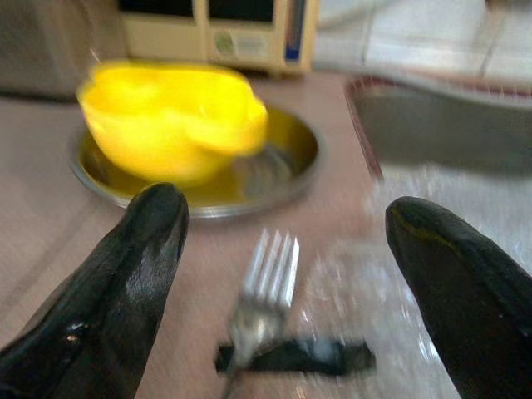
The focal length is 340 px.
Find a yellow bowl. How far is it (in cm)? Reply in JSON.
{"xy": [169, 122], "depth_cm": 17.5}
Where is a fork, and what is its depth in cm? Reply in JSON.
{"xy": [258, 322], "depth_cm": 15.1}
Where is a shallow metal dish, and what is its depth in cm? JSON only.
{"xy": [263, 180], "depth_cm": 23.5}
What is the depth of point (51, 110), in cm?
31.4
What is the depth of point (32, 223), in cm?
19.4
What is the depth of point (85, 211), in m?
0.205
